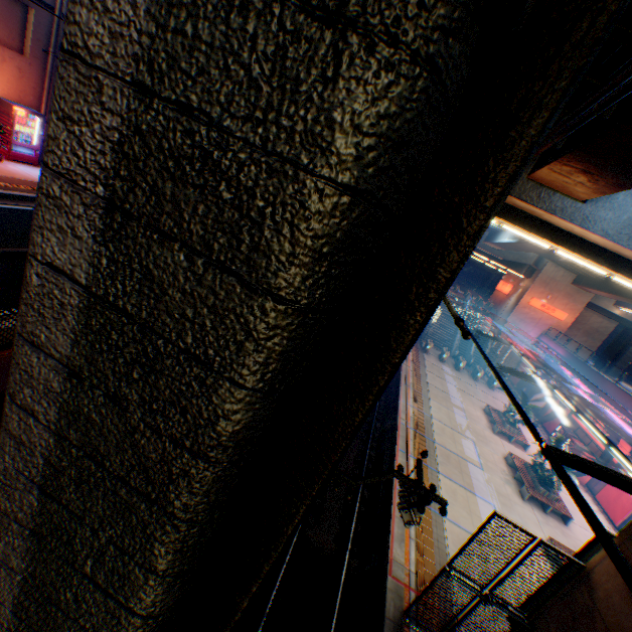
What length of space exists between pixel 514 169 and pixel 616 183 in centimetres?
1116

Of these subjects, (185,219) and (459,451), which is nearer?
(185,219)

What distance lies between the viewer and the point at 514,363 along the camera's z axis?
140 ft

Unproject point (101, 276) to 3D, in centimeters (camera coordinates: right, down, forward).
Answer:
(-88, -16, 131)

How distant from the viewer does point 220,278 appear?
3.81ft

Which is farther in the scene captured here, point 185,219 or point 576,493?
point 576,493

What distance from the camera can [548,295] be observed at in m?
39.6

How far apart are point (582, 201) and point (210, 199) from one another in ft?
49.4

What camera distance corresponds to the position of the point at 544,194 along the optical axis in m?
11.8

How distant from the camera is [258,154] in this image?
103cm

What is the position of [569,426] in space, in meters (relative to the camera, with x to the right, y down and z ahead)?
(22.21, 9.68, 28.40)

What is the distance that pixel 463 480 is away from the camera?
705 inches

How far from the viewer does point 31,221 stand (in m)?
9.41

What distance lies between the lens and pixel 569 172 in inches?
389

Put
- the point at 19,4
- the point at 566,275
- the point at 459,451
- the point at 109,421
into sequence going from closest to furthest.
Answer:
the point at 109,421 < the point at 19,4 < the point at 459,451 < the point at 566,275

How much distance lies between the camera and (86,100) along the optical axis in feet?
3.79

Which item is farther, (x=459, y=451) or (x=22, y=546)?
(x=459, y=451)

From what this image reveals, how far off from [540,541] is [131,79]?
11871 mm

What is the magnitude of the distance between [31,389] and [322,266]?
1592 millimetres

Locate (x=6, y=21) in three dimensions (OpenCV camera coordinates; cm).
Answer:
(-1109, -1054, 1147)

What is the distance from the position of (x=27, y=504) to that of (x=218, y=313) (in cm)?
175

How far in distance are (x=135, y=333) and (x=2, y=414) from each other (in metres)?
3.28

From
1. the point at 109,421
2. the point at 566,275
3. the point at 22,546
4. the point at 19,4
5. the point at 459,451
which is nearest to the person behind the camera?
the point at 109,421
